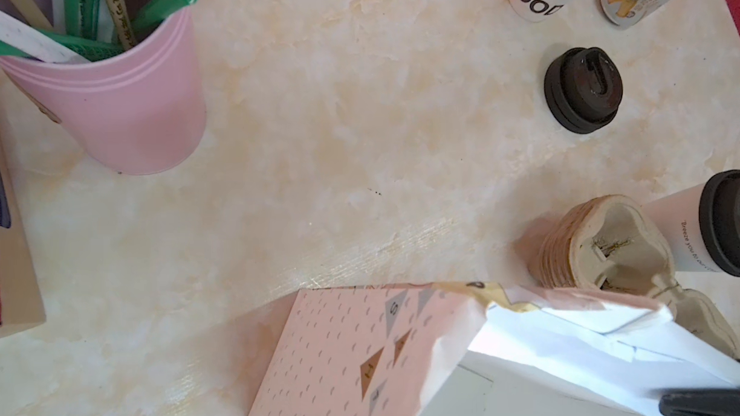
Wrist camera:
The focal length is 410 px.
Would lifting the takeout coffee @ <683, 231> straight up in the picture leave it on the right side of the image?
Yes.
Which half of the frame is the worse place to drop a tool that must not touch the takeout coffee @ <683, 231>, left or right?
Right.
